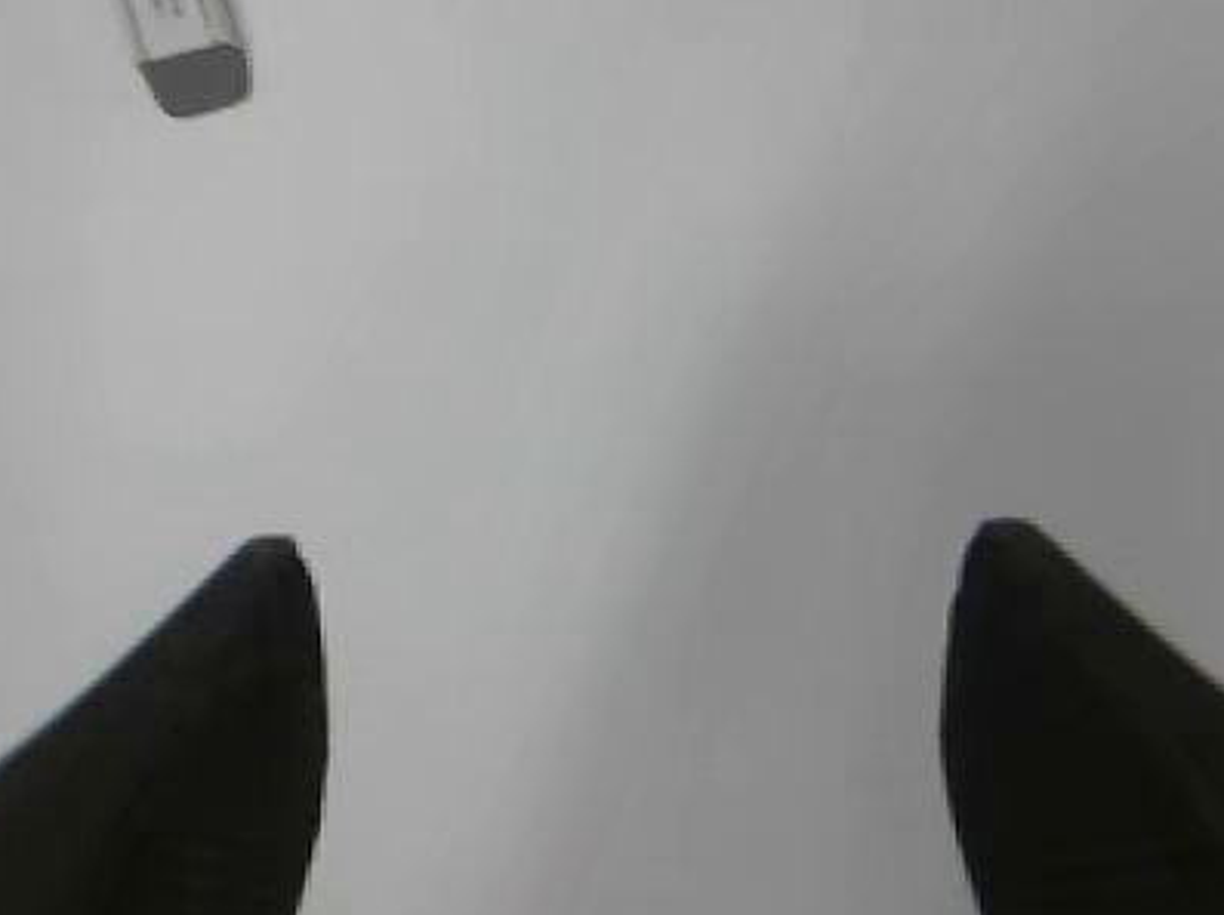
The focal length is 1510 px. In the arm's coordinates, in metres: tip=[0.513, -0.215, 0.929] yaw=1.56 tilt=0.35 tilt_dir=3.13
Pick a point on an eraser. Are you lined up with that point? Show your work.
Eraser: at (192, 56)
Spot straight below the gripper: (625, 416)
Offset right in the picture ≈ -0.071 m
Offset up in the picture ≈ 0.062 m
Picture right, in the arm's axes = (cos(yaw), sin(yaw)) = (cos(1.56), sin(1.56)) = (0.011, 1.000)
Picture up, in the arm's axes = (-sin(yaw), cos(yaw)) = (-1.000, 0.011)
Move = offset right × picture right + offset up × picture up = -0.071 × (0.011, 1.000) + 0.062 × (-1.000, 0.011) = (-0.063, -0.070) m
Goal = tip + move = (0.513, -0.215) + (-0.063, -0.070) = (0.450, -0.285) m
Distance to move = √((-0.063)² + (-0.070)²) = 0.094 m
Lined up (within 0.02 m)? 0.094 ≥ 0.02, so no
